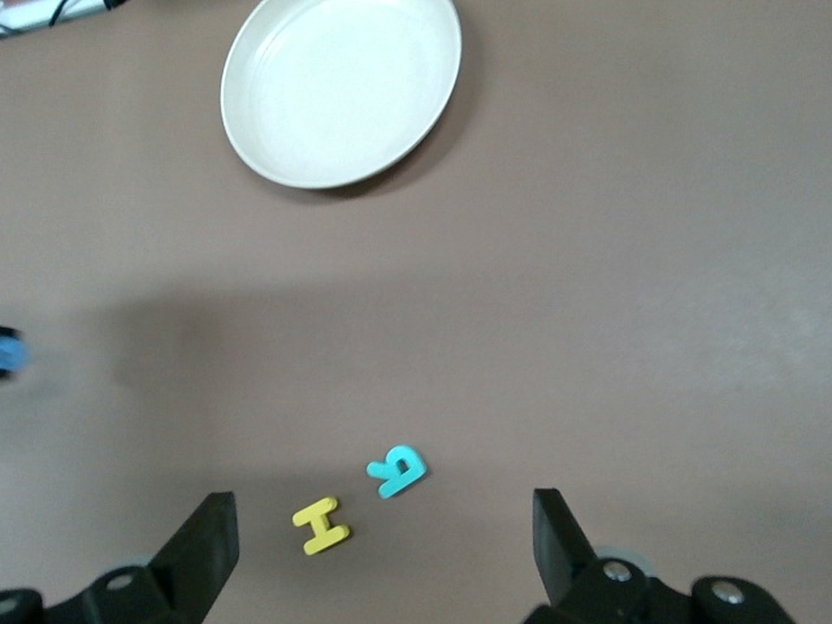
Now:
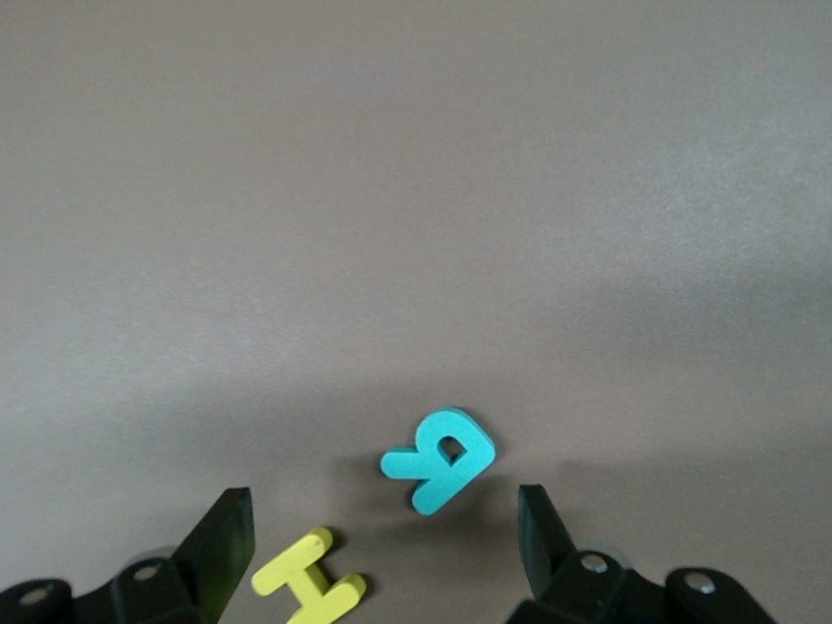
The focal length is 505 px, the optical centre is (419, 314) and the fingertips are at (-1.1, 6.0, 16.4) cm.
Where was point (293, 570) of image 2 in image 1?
[313, 515]
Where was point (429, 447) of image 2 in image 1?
[391, 463]
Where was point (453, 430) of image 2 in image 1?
[405, 456]
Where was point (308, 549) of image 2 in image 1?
[323, 505]
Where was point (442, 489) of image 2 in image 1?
[395, 485]
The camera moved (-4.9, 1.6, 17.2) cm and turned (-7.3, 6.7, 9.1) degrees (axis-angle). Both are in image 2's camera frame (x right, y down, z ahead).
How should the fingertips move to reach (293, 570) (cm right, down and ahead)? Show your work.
Match in image 1: (313, 515)
Lens distortion: small
Corrected for the turn = (313, 515) rotated by (7.3, -6.7, -9.1) degrees = (284, 467)
Shift in y = 467 − 570 = -103 px
Pixels from centre = 467 − 314 = 153 px
Depth = (focal length × move down − pixels from centre × move ahead) / shift = (505 × 1.6 − 153 × 17.2) / (-103) = (808 − 2631.6) / (-103) = -1823.6 / (-103) = 17.7 cm
Right of the camera ≈ -4.5 cm
Down from the camera ≈ 9.1 cm
From the fingertips = (right, down, depth) − fingertips = (-4.5, 9.1, 17.7) − (-1.1, 6.0, 16.4) = (-3.4, 3.1, 1.3) cm
If I closed now, would that point be between the fingertips? no
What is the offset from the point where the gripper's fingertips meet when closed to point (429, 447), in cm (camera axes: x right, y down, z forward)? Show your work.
Match in image 1: (391, 463)
Lens distortion: small
Corrected for the turn = (391, 463) rotated by (7.3, -6.7, -9.1) degrees = (352, 404)
Shift in x = 352 − 429 = -77 px
Pixels from centre = 352 − 419 = -67 px
Depth = (focal length × move right − pixels from centre × move ahead) / shift = (505 × (-4.9) − (-67) × 17.2) / (-77) = (-2474.5 − (-1152.4)) / (-77) = -1322.1 / (-77) = 17.2 cm
Right of the camera = (x − centre x) × depth / focal length = (429 − 419) × 17.2 / 505 = 0.3 cm
Down from the camera = (y − centre y) × depth / focal length = (447 − 314) × 17.2 / 505 = 4.5 cm
From the fingertips = (right, down, depth) − fingertips = (0.3, 4.5, 17.2) − (-1.1, 6.0, 16.4) = (1.4, -1.5, 0.8) cm
If I closed now, would that point be between the fingertips? maybe
